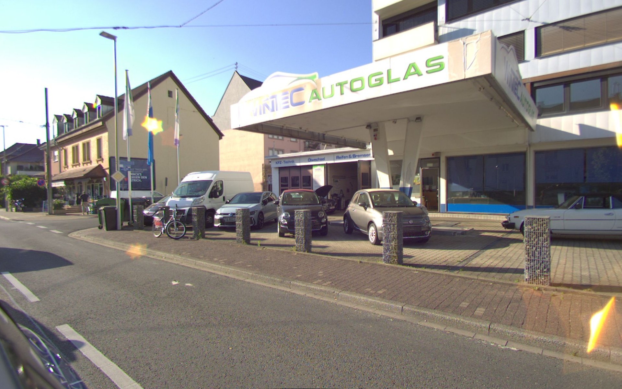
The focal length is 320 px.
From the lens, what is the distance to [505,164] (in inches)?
583

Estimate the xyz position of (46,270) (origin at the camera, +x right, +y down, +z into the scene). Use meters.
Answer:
(-5.55, 1.60, 6.91)

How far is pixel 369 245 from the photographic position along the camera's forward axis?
861 cm

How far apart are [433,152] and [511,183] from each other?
3.74 meters

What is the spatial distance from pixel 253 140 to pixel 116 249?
3319cm

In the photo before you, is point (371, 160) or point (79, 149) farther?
point (79, 149)

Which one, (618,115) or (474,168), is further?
(474,168)

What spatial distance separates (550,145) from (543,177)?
1.34 m

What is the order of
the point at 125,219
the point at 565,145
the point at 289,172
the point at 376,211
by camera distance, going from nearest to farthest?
the point at 376,211
the point at 565,145
the point at 125,219
the point at 289,172

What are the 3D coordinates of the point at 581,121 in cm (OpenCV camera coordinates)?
(1064, -271, 1247)

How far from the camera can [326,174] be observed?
72.8 ft

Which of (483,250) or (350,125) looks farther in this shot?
(350,125)

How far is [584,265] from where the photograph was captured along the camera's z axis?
5.90m

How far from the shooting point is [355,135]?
1520 centimetres

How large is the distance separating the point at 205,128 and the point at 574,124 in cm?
3099

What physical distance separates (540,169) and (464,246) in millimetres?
8653

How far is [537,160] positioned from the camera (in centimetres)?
1404

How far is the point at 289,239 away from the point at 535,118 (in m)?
11.5

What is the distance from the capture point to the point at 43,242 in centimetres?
1153

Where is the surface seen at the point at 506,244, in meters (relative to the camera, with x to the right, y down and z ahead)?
(5.18, 1.30, 8.38)

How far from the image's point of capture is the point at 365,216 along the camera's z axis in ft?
30.1

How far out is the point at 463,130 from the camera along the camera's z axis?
14.6m

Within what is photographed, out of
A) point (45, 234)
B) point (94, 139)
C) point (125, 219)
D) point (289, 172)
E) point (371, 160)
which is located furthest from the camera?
point (94, 139)
